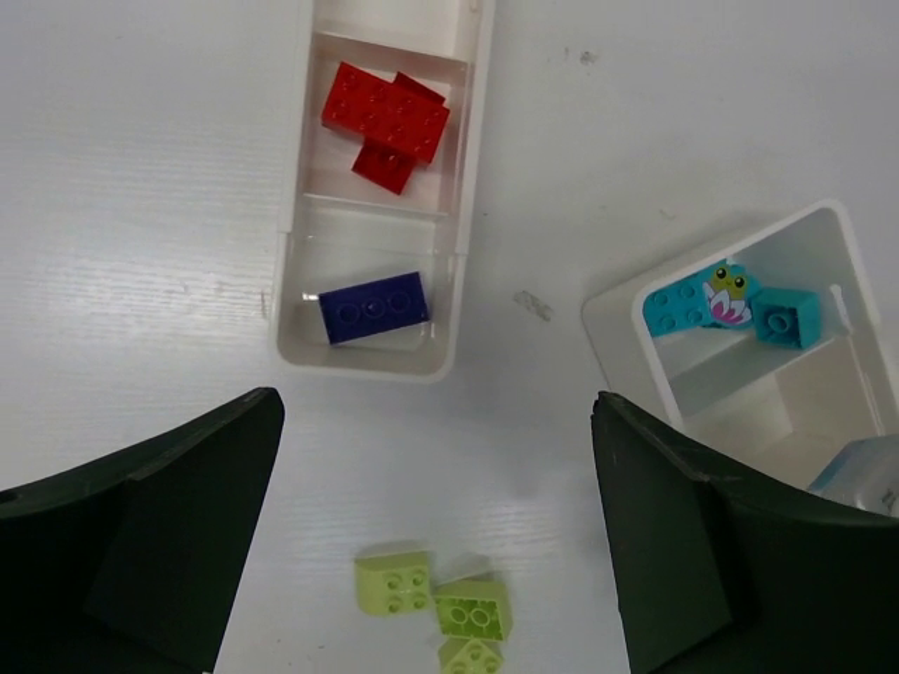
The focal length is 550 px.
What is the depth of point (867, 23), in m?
0.398
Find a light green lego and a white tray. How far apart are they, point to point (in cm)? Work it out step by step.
Light green lego: at (391, 582), depth ≈ 35.3 cm
White tray: at (347, 232), depth ≈ 33.9 cm
Gap in the image plane ≈ 22.3 cm
Depth gap = 35.3 − 33.9 = 1.4 cm
Straight-line distance = √(gap in the image plane² + depth gap²) = √(22.3² + 1.4²) = 22.3 cm
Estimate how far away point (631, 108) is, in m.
0.371
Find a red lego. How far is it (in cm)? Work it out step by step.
Pixel: (370, 106)
Edge pixels: (331, 92), (441, 134)
Size in the image = √((441 − 331)² + (134 − 92)²) = 118 px
Physical size ≈ 6.2 cm
Distance = focal length × physical size / size in the image = 550 × 6.2 / 118 = 28.9 cm
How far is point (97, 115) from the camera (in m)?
0.310
